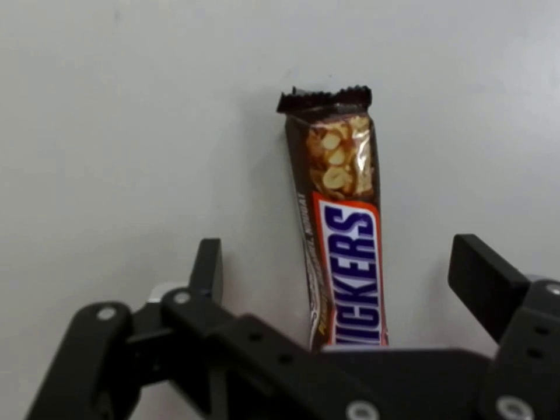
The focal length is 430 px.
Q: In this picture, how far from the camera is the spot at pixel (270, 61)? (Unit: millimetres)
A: 157 mm
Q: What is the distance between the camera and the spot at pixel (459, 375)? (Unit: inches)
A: 3.6 in
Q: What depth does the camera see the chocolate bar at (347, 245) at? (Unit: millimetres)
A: 154 mm
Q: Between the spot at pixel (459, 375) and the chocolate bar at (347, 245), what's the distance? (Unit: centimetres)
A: 6.9 cm
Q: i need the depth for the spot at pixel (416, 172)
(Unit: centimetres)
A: 17.8 cm
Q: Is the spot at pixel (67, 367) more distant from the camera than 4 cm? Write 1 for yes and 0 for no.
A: 1
